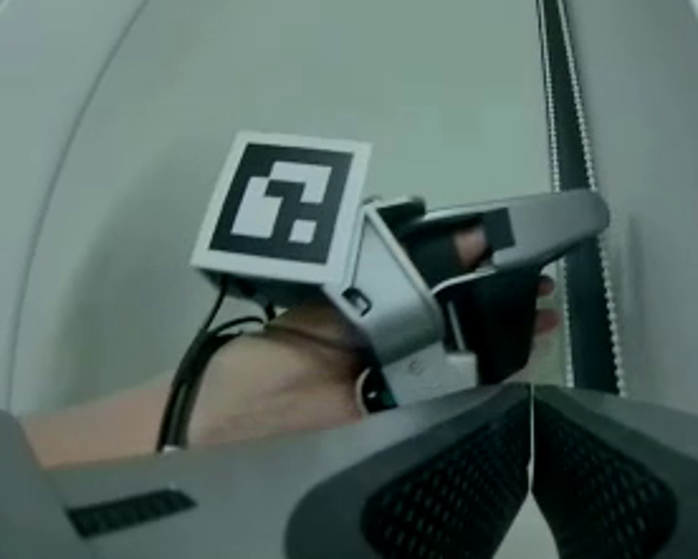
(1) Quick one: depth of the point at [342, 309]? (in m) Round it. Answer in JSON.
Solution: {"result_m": 0.16}
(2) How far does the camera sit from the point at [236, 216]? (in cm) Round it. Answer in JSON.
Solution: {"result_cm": 17}
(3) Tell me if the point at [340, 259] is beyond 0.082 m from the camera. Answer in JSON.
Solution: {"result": true}
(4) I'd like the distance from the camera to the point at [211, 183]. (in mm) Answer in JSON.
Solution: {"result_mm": 447}
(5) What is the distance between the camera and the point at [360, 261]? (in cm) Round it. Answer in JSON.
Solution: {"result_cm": 16}
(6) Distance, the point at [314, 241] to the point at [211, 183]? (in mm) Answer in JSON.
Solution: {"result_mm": 330}
